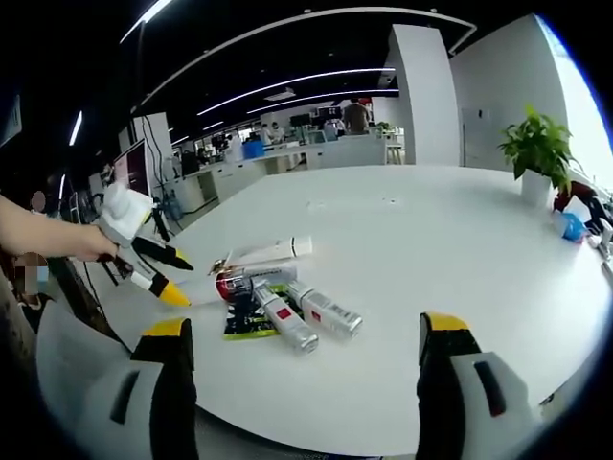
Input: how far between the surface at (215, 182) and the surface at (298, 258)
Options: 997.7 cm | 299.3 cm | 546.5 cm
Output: 299.3 cm
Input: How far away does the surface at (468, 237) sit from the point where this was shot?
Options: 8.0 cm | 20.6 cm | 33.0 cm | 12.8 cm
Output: 33.0 cm
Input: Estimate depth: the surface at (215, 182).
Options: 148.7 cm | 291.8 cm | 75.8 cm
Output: 291.8 cm
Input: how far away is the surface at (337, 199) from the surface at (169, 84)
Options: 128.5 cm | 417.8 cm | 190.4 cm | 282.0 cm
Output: 417.8 cm
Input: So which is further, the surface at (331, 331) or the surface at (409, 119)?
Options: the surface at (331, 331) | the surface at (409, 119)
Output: the surface at (409, 119)
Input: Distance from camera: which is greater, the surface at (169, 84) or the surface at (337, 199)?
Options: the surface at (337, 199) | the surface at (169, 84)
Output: the surface at (169, 84)
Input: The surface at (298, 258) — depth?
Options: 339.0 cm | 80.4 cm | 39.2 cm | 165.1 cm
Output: 39.2 cm
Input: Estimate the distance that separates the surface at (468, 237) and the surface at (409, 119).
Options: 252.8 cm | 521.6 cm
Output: 252.8 cm
